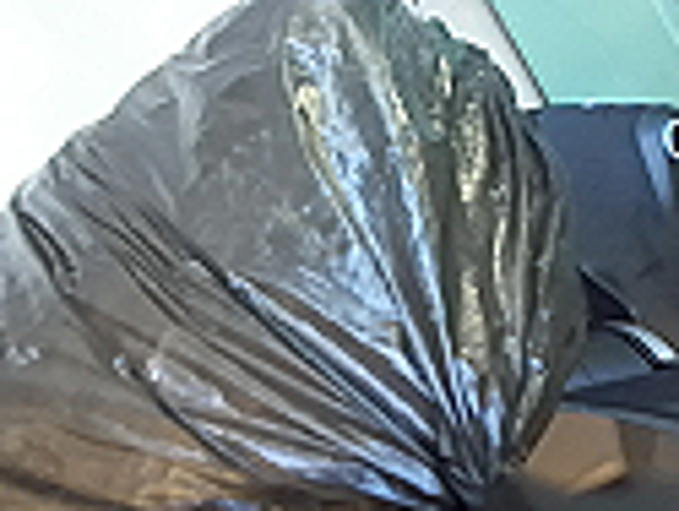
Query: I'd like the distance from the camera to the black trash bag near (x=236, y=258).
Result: 14.0 cm
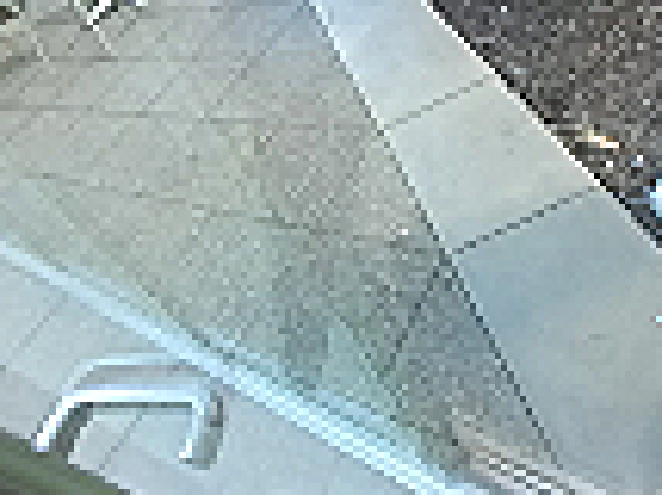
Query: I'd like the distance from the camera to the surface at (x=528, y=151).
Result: 153.8 cm
